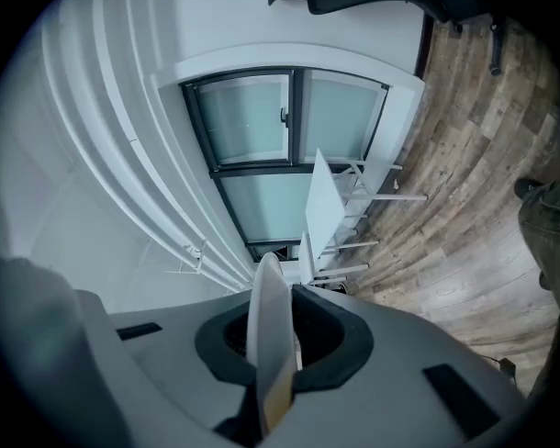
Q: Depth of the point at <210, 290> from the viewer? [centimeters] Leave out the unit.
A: 370
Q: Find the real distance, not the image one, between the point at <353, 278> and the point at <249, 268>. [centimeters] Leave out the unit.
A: 232
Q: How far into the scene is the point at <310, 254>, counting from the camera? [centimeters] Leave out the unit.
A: 157
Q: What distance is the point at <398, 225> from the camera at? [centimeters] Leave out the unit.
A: 98
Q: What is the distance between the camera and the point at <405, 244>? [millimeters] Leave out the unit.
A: 905
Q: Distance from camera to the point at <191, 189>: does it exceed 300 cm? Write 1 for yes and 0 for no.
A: 0
